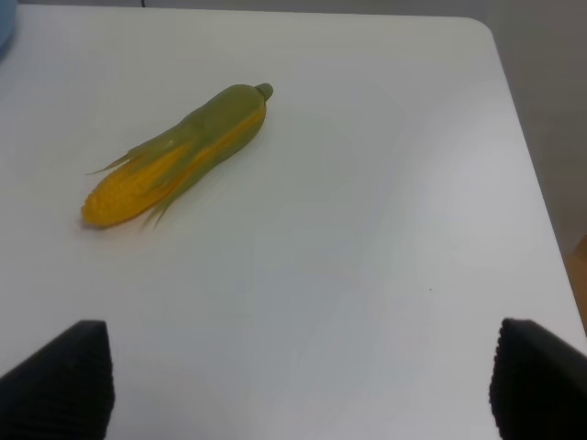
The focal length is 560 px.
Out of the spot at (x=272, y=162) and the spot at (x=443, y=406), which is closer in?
spot at (x=443, y=406)
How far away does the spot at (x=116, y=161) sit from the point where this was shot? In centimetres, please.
47.7
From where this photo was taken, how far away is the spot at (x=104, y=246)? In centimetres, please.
43.6
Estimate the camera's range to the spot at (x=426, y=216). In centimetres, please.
46.7
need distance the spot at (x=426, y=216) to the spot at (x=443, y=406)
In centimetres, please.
15.8
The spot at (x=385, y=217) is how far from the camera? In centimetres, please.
46.5
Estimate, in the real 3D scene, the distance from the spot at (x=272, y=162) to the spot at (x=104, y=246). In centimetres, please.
15.9
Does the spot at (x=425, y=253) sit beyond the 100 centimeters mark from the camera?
nope
